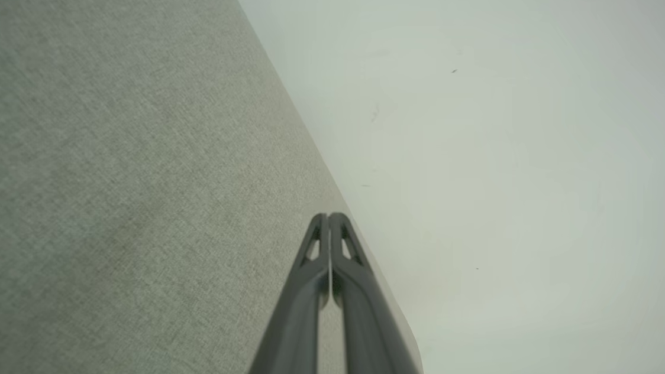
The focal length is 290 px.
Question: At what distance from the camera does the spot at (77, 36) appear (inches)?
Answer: ~4.7 inches.

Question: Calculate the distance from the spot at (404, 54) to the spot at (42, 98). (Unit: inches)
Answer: ~20.1 inches.

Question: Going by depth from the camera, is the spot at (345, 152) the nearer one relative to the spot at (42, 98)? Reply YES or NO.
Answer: NO.

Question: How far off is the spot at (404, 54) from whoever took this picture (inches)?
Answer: ~19.9 inches.

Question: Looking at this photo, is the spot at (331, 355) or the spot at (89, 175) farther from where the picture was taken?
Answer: The spot at (331, 355).

